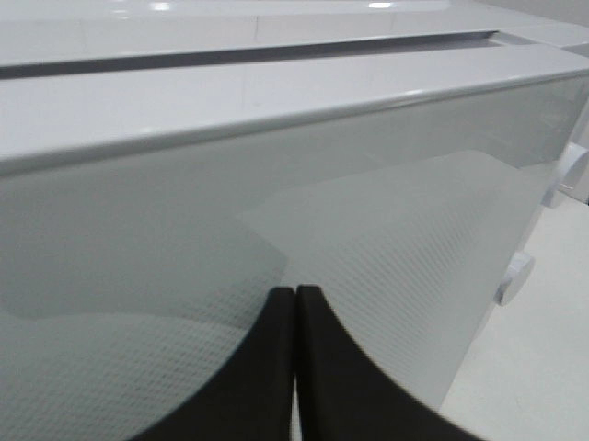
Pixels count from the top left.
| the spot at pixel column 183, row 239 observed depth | 94 mm |
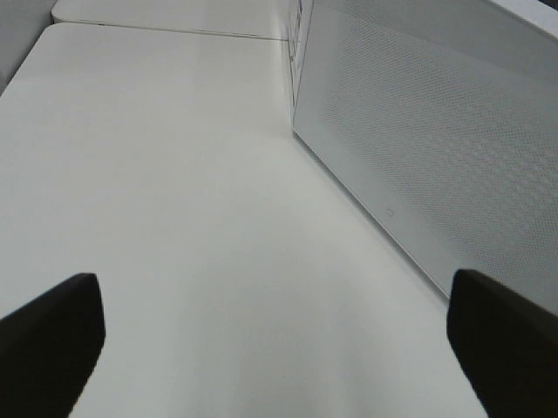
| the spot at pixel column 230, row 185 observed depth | 473 mm |
